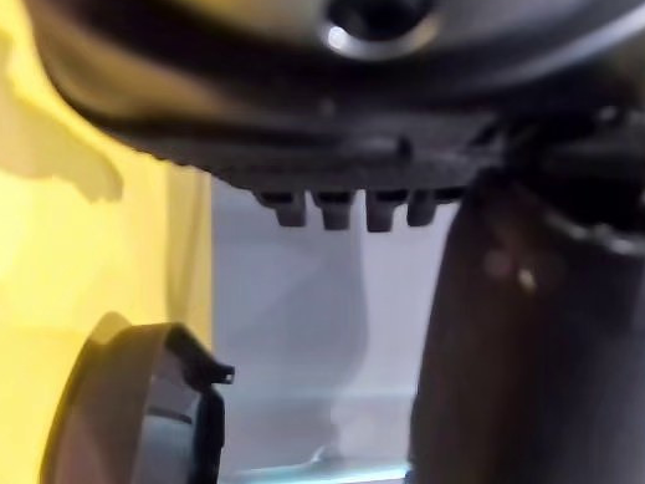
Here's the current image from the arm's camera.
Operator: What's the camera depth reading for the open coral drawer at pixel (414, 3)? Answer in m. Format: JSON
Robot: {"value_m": null}
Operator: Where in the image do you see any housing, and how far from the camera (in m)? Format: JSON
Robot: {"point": [131, 443], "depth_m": 0.182}
